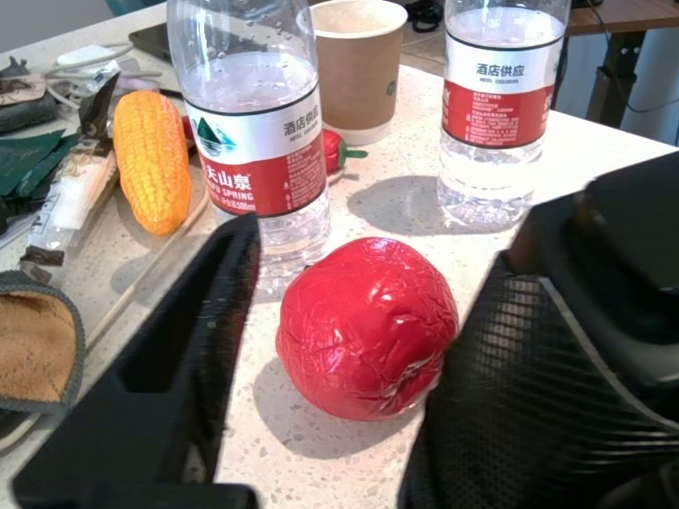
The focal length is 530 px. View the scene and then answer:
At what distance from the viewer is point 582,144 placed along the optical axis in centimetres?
40.3

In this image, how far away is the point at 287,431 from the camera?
0.244 meters

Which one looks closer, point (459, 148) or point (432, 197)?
point (459, 148)

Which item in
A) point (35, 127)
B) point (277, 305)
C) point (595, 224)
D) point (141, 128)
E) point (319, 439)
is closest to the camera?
point (595, 224)

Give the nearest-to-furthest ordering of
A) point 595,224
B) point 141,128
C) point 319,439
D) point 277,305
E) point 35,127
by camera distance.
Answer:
point 595,224 → point 319,439 → point 277,305 → point 141,128 → point 35,127

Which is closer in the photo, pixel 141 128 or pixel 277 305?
pixel 277 305

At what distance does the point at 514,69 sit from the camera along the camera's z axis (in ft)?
0.895

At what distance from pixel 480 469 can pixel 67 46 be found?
0.686 meters

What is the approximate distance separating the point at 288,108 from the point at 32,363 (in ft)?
0.546

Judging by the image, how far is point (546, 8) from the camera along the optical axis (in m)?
0.257

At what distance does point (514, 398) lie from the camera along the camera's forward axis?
0.229 feet

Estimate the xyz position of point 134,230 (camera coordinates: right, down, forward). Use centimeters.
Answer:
(-13.5, -1.6, 36.1)

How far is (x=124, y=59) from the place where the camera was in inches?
19.53

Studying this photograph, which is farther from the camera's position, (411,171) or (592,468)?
(411,171)

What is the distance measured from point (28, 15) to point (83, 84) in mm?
1184

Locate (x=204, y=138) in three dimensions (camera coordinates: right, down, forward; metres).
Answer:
(-0.060, -0.052, 0.244)

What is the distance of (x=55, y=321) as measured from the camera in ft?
0.925

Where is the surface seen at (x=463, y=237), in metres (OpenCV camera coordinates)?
(0.082, -0.011, 0.340)

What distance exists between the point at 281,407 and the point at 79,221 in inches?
7.01

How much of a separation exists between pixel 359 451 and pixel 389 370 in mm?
52

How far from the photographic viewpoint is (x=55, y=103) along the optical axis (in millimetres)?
495

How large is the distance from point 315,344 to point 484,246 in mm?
166

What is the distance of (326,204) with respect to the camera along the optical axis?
292 mm
